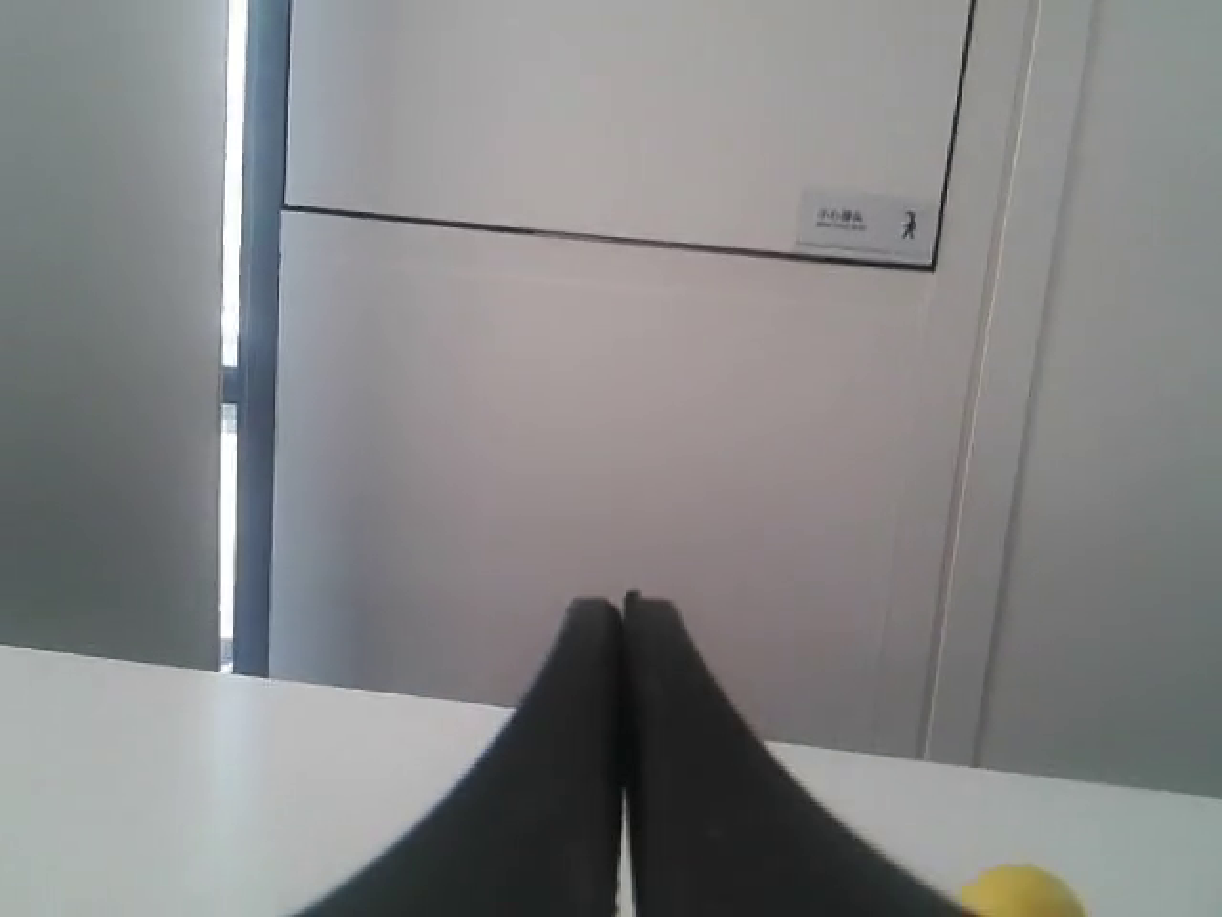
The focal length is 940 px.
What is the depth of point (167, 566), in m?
0.997
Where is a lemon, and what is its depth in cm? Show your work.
Pixel: (1016, 891)
Endpoints: (963, 890), (1072, 890)
Apparent span = 1072 - 963 = 109 px
True span ≈ 5.6 cm
Distance = focal length * true span / apparent span = 940 * 5.6 / 109 = 48.3 cm
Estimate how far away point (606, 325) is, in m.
0.965
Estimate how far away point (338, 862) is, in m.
0.544
